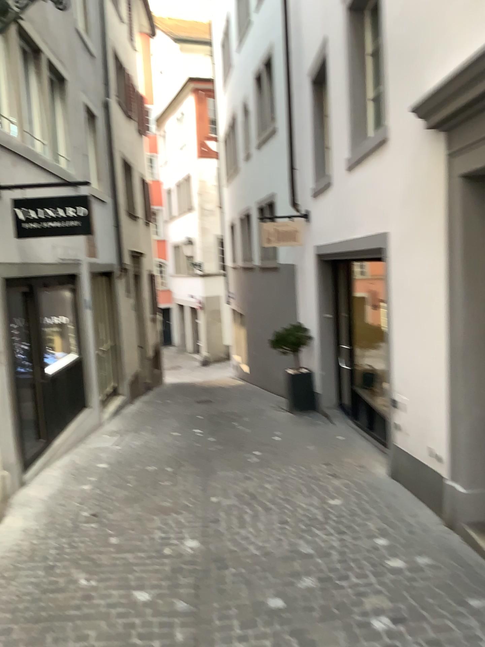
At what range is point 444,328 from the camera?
3.71 m

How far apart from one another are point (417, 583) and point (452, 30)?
3292 mm

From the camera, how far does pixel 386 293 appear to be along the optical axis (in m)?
4.80

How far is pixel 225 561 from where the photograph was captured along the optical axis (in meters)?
3.52

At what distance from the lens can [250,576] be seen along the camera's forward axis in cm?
329

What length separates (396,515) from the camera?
160 inches

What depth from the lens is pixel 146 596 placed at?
3.10 meters

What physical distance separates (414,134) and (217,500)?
11.1 feet

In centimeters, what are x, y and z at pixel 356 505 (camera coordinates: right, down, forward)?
(90, 147, 433)

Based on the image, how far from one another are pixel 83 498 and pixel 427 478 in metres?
2.96

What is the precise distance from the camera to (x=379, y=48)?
4594 mm

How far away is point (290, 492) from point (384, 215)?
255 centimetres

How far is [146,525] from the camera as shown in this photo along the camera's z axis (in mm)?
4168

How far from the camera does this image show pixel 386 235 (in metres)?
4.63

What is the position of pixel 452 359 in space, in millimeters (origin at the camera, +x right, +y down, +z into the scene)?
(1402, 250, 3633)

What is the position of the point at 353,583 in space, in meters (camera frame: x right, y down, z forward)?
(0.63, 1.51, 3.11)

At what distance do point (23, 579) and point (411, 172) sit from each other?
388cm

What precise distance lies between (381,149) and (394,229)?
2.44 feet
